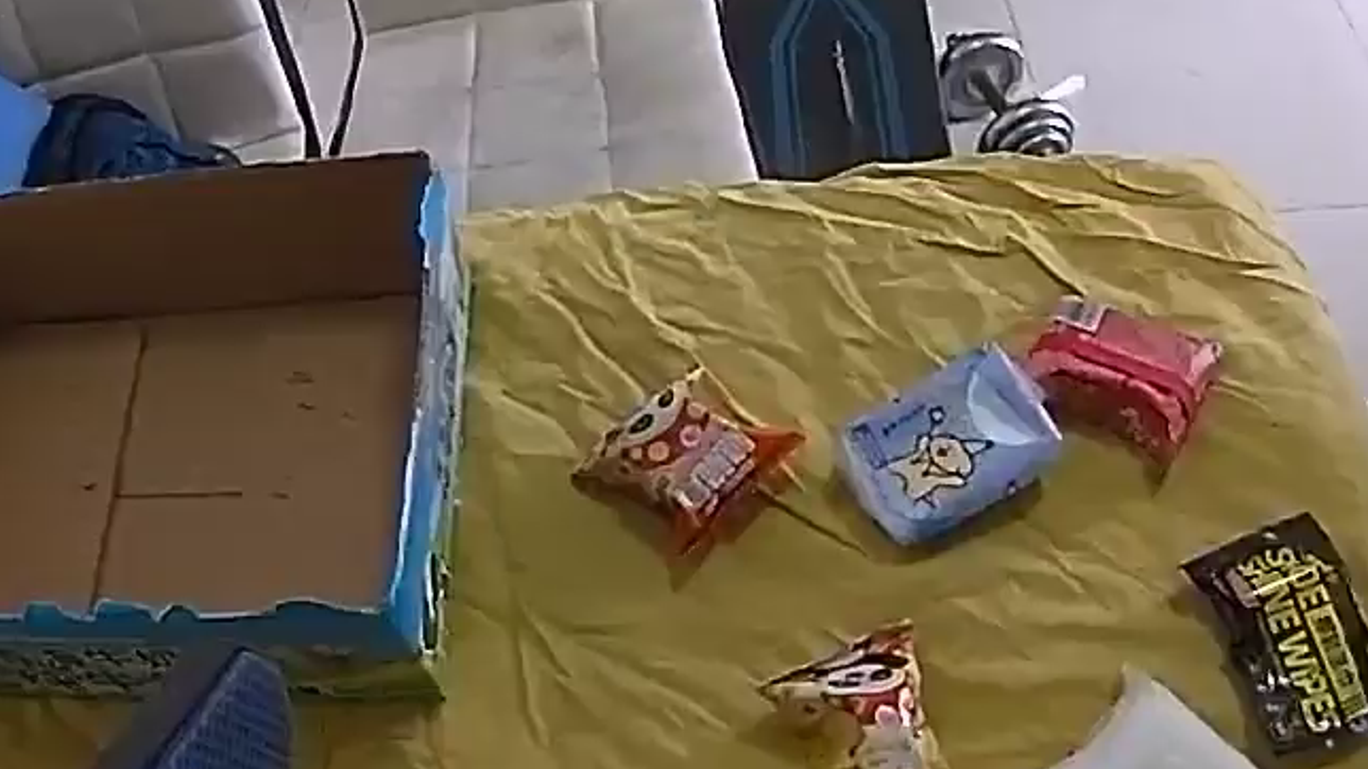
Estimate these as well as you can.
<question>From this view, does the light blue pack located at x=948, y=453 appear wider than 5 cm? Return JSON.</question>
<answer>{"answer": true}</answer>
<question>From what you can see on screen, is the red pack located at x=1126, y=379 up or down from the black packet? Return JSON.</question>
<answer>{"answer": "up"}</answer>
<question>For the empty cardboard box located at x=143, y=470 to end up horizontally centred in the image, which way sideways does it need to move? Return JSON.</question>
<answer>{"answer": "right"}</answer>
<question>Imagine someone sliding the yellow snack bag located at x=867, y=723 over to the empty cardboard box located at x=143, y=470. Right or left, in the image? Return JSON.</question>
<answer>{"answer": "left"}</answer>
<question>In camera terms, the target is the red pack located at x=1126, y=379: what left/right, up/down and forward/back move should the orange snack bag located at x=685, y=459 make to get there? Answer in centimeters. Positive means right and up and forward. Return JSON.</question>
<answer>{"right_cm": 21.5, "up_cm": 3.4, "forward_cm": 3.4}</answer>
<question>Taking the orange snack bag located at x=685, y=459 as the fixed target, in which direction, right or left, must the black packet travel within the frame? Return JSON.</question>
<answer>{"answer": "left"}</answer>
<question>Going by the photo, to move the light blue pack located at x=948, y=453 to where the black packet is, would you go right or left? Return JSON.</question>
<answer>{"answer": "right"}</answer>
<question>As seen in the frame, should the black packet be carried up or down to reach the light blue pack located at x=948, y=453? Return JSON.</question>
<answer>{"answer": "up"}</answer>
